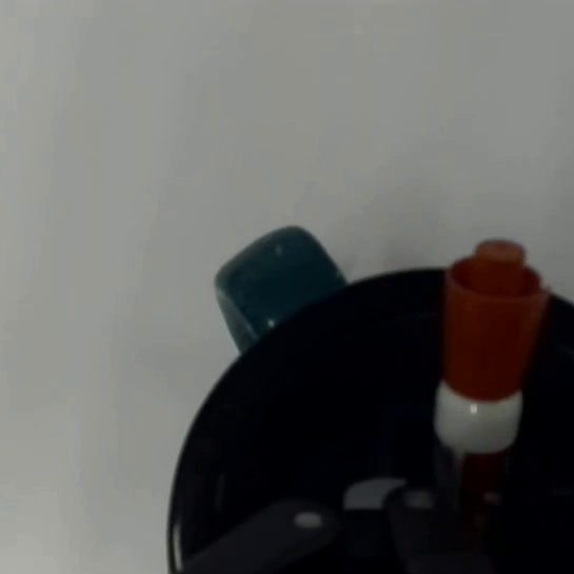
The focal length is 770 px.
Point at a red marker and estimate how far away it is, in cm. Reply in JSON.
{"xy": [492, 337], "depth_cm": 13.0}
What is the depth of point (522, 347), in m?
0.132
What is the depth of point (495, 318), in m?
0.128
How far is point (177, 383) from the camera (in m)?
0.247
